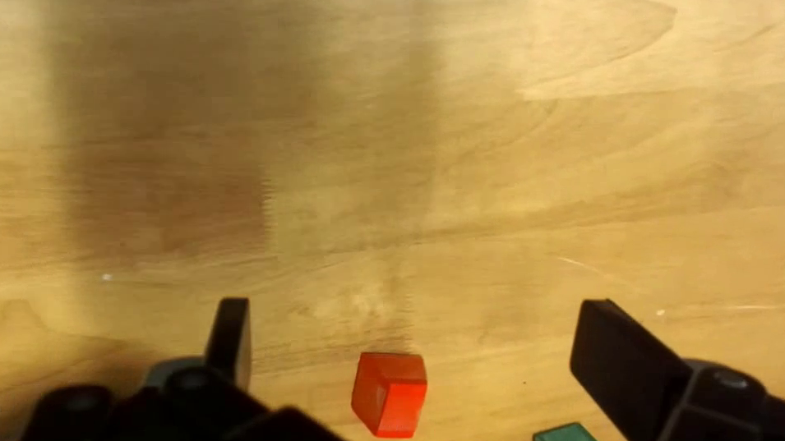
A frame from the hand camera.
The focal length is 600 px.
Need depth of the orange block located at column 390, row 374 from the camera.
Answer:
That's 34.8 centimeters.
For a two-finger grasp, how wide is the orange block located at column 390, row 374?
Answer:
I'd estimate 4.4 centimeters.
